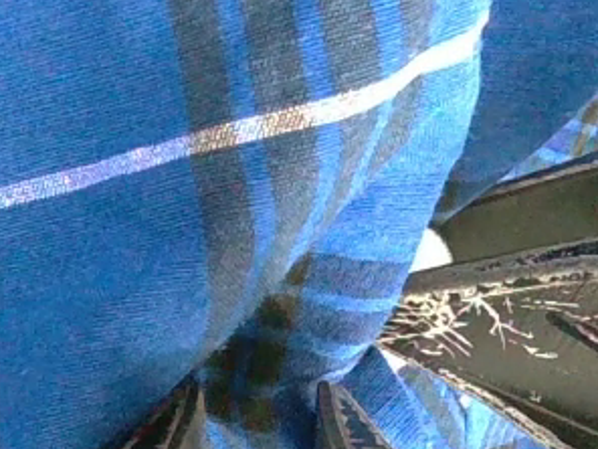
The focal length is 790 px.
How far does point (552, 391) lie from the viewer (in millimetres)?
149

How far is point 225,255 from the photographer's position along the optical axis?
0.11 metres

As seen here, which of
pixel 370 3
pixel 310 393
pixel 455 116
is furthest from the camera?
pixel 310 393

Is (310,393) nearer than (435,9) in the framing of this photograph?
No

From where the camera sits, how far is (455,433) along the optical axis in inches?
8.26

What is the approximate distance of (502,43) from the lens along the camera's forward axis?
0.481ft

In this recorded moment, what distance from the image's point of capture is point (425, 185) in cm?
12.3

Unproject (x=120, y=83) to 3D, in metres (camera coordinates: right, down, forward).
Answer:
(-0.021, -0.017, 0.096)

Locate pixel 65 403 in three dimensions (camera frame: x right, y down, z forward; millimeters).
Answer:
(-31, 24, 102)

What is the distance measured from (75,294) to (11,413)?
0.69 inches

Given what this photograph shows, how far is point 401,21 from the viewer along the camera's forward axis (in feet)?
0.32

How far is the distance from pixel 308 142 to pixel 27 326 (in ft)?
0.14

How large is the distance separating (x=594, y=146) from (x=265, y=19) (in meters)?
0.18

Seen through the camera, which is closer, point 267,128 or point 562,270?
point 267,128

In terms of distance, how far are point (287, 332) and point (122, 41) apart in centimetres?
5.9

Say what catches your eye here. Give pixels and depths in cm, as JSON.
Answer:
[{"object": "garment", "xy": [116, 112], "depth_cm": 9.6}]

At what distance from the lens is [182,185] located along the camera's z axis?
10.1 centimetres

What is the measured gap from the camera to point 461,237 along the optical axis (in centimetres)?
17.1
